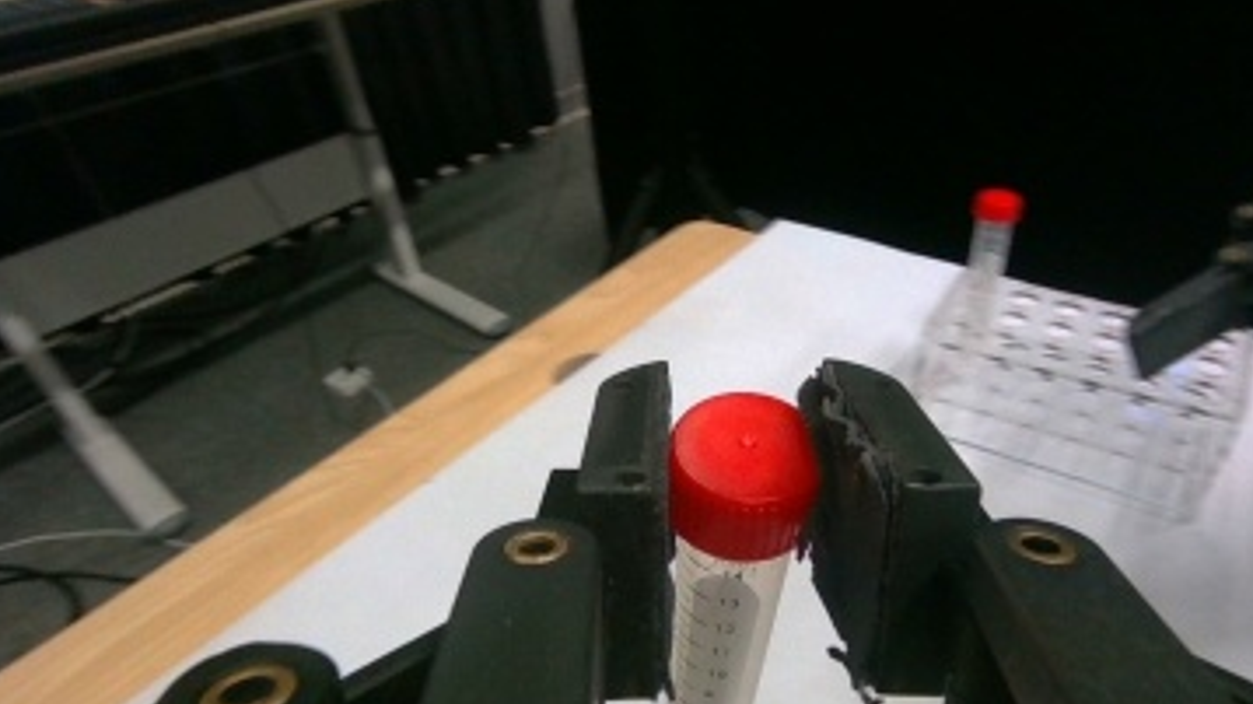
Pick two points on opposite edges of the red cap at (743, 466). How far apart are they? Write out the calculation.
True span ≈ 2.1 cm
Edge pixels: (743, 394), (743, 558)
Apparent span = 558 - 394 = 164 px
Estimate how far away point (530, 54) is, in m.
2.410
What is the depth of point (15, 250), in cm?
133.2
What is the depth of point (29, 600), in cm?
121.2
